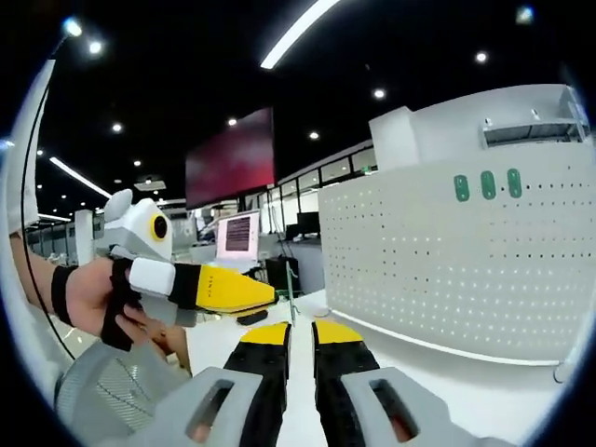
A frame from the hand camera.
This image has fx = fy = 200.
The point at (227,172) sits 2.6 ft from the camera.
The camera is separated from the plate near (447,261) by 0.9 ft.
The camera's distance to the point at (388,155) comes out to 8.2 ft.
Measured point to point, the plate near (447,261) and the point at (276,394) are 1.1 ft apart.
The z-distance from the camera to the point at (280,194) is 20.2 ft.
